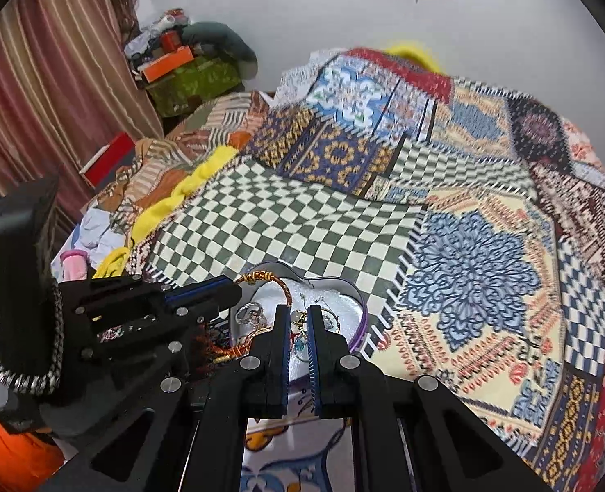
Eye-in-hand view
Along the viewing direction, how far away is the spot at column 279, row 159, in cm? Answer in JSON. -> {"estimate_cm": 32.6}
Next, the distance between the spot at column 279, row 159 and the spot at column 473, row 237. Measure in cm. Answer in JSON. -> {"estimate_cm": 25.2}
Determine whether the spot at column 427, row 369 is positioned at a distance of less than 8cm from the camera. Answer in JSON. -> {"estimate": false}
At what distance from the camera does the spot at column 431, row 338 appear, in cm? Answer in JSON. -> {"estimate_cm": 15.8}
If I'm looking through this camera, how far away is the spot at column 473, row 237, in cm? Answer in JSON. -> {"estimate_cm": 19.5}
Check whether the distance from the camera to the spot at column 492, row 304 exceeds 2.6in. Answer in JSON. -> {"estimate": true}
